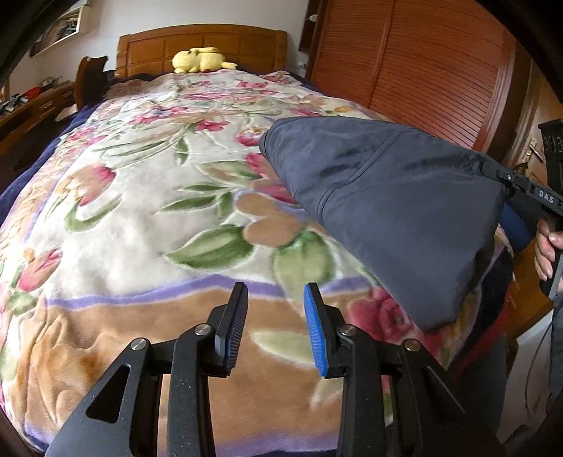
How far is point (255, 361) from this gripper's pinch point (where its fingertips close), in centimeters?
6.1

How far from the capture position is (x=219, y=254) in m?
0.219

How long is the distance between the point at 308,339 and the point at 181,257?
145 millimetres

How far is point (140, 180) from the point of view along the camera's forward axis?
292 mm

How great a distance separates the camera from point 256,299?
186 mm

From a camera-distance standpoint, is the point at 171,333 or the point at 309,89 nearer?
the point at 171,333

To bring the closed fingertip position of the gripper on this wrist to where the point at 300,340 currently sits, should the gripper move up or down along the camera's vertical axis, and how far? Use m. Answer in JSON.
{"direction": "down", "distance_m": 0.049}

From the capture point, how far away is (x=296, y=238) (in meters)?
0.251

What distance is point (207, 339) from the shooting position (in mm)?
71

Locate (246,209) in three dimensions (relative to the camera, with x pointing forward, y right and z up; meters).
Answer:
(0.279, -0.039, 0.035)

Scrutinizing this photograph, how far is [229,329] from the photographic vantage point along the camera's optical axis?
0.077m

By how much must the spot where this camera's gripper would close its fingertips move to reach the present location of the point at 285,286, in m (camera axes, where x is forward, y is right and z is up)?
(0.070, 0.009, -0.012)

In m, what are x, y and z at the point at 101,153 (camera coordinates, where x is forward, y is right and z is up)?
(0.349, -0.398, 0.188)

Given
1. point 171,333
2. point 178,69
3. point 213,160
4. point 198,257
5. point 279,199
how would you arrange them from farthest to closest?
point 178,69, point 213,160, point 279,199, point 198,257, point 171,333

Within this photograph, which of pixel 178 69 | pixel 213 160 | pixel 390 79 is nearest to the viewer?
pixel 213 160

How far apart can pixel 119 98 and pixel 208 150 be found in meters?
1.034

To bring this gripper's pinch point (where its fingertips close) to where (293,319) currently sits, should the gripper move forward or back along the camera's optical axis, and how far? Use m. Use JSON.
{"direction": "forward", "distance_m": 0.044}

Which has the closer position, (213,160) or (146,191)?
(146,191)

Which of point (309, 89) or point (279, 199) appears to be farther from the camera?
point (309, 89)

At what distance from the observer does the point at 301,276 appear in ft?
0.691

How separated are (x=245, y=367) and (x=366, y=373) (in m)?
0.112

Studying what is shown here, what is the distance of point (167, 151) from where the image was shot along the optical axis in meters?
0.371

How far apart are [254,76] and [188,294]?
4.741 feet

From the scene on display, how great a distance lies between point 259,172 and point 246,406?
0.329 metres

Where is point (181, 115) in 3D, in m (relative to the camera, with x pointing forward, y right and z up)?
(0.541, -0.286, 0.366)

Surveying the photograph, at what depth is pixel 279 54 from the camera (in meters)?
1.386

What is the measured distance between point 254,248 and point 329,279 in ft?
0.279
